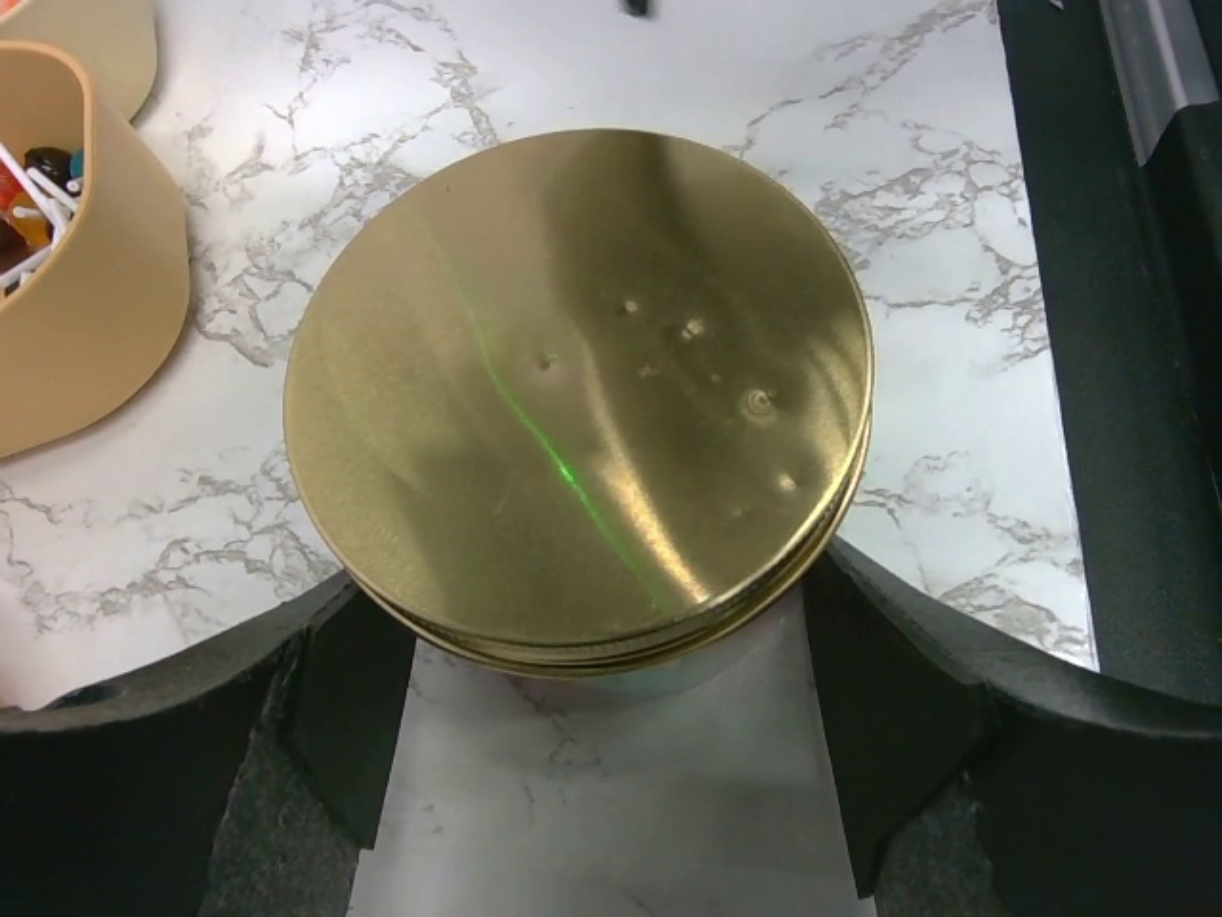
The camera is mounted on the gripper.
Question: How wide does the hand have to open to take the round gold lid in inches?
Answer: 3.1 inches, roughly.

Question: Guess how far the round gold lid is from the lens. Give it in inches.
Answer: The depth is 3.9 inches.

